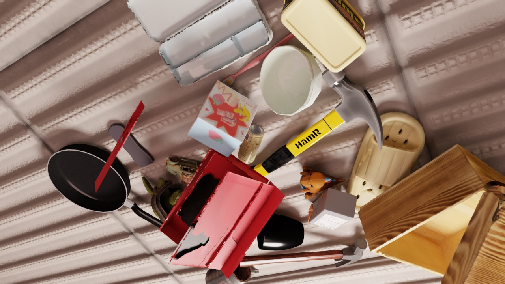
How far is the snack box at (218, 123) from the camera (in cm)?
67.8
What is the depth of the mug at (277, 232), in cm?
87.7
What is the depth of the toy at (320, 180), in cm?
74.7
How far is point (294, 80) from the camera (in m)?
0.594
